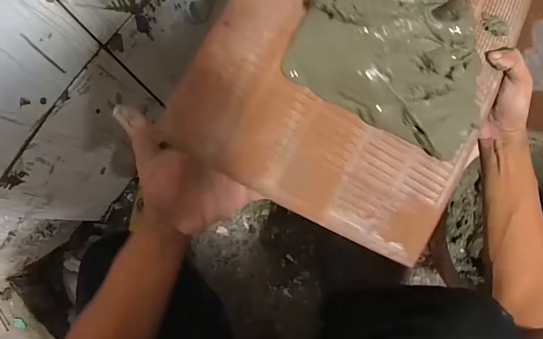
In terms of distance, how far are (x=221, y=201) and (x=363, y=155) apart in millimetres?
130

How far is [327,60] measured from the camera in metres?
0.326

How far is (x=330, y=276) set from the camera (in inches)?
28.45

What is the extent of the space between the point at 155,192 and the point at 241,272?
16.61 inches

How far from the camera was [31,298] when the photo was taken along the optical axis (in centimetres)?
66.1

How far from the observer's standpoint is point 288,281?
0.719 m

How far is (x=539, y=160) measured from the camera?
565 mm

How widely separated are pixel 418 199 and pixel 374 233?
4.9cm

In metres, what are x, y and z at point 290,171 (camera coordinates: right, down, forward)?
(0.015, 0.002, 0.324)

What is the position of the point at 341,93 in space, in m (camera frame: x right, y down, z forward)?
(0.053, -0.057, 0.307)

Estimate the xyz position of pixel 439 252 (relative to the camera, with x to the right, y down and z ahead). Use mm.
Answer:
(232, 120, 535)

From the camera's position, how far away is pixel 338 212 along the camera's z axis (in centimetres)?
33.4

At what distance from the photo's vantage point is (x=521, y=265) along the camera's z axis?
352mm

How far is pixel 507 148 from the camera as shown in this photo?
36.7 cm

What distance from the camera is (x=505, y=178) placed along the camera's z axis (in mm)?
366
